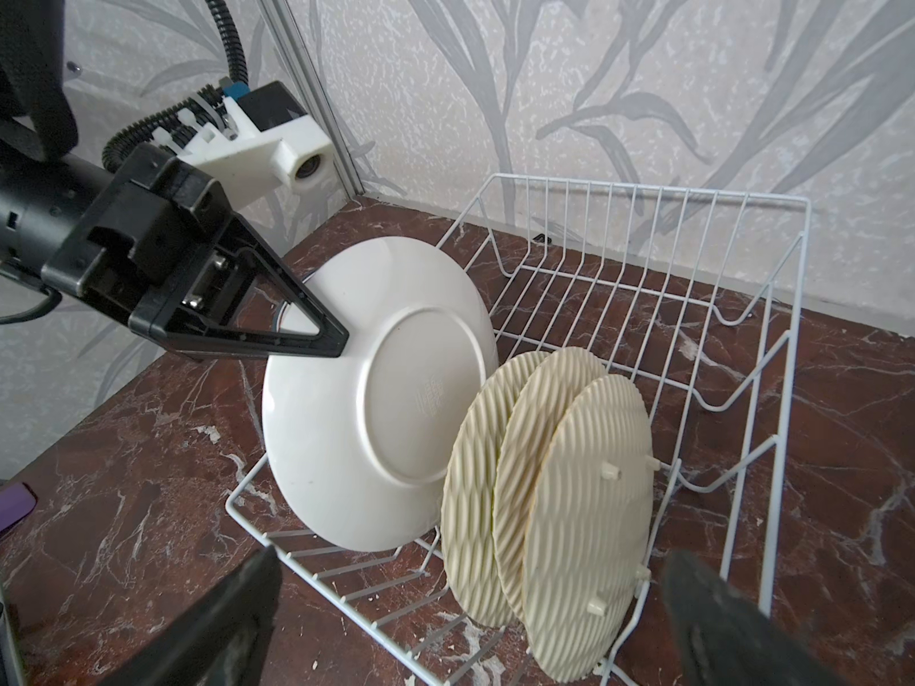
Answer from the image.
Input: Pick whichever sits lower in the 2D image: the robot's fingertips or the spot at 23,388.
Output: The robot's fingertips.
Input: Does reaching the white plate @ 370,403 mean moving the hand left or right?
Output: Left.
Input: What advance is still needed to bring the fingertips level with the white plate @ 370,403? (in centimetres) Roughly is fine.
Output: 12 centimetres.
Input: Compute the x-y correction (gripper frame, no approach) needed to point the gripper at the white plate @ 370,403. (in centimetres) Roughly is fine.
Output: 6 centimetres to the left; 4 centimetres down.
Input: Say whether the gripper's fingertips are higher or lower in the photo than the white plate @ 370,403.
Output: Lower.
